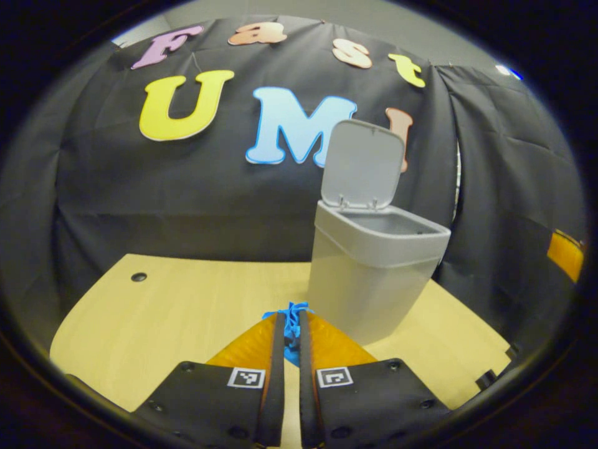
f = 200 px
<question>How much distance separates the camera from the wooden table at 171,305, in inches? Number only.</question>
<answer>15.2</answer>
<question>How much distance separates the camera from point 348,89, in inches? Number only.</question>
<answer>22.9</answer>
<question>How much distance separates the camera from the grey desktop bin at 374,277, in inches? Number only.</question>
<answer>10.2</answer>
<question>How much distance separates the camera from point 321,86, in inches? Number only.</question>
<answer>22.1</answer>
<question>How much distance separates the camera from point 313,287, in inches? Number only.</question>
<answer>16.7</answer>
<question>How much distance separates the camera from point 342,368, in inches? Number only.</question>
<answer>2.5</answer>
